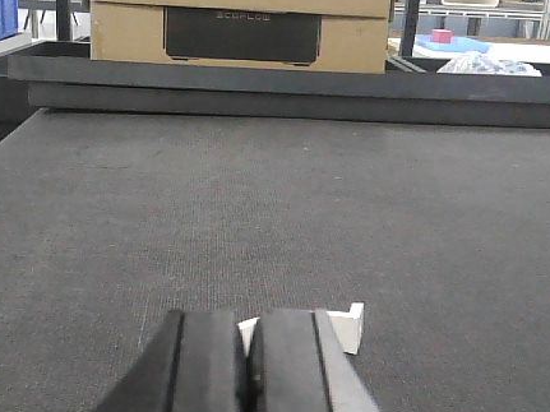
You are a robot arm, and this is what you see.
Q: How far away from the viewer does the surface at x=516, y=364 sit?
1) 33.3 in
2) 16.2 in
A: 2) 16.2 in
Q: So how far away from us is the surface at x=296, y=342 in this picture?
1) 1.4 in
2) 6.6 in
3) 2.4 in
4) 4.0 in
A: 4) 4.0 in
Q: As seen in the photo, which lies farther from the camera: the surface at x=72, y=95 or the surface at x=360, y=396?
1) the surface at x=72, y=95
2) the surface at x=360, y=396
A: 1) the surface at x=72, y=95
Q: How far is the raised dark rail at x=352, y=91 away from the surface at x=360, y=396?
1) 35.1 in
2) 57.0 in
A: 1) 35.1 in
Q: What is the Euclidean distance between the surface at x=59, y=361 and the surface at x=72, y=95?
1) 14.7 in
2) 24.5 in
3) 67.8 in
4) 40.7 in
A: 2) 24.5 in
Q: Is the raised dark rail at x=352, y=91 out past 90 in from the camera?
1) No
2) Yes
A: 1) No
